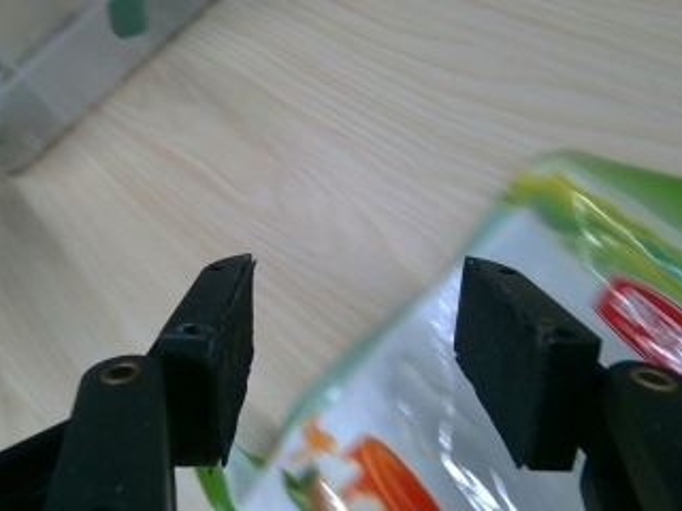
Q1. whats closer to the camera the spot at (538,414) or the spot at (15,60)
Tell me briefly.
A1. Going with the spot at (538,414).

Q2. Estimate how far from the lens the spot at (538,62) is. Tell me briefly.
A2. It's 9.6 inches away.

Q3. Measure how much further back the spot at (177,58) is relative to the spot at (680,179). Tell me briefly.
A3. Around 4.8 inches deeper.

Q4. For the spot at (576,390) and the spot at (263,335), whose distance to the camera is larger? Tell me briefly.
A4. The spot at (263,335) is the farther one.

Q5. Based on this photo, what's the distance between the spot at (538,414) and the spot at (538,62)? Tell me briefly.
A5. Roughly 8.7 inches.

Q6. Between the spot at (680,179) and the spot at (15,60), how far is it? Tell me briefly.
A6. I'd say 18.0 inches.

